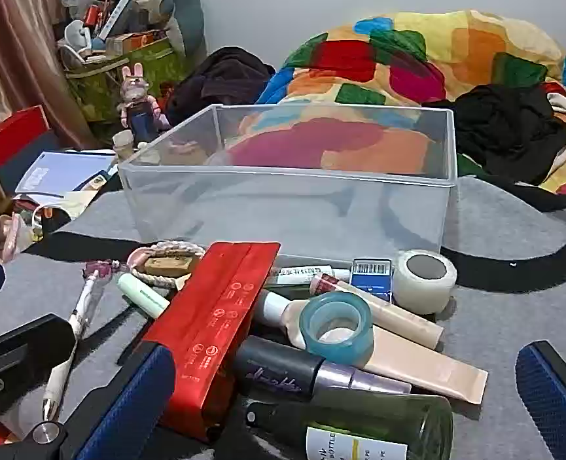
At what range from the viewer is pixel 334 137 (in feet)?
1.311

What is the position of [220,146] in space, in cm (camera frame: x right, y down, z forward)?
(-7.3, -9.4, 45.1)

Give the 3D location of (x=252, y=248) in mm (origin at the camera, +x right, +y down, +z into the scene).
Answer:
(-20, 12, 266)

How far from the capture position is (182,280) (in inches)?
10.68

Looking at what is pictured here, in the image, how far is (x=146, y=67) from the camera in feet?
5.496

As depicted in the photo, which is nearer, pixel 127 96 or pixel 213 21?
pixel 127 96

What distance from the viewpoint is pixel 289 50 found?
183.5 cm

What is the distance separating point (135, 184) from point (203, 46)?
1892mm

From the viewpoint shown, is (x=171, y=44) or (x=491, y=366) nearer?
(x=491, y=366)

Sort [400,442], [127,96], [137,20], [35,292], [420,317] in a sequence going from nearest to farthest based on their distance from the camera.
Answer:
1. [400,442]
2. [420,317]
3. [35,292]
4. [127,96]
5. [137,20]

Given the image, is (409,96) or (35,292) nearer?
(35,292)

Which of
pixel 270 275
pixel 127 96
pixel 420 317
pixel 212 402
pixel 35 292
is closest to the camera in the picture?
pixel 212 402

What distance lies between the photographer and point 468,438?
161 mm

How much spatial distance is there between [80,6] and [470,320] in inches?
92.41

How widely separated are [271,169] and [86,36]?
2039 millimetres

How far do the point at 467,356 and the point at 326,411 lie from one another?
106 millimetres

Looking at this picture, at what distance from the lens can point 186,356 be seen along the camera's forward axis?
7.65 inches

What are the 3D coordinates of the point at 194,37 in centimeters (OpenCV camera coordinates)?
(-45.5, -91.9, 177.2)

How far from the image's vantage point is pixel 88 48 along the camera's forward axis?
1.729m

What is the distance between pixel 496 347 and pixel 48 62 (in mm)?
2116

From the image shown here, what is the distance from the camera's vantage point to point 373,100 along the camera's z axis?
814 mm

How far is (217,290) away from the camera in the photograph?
23.7 centimetres

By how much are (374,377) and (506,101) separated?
0.734 m
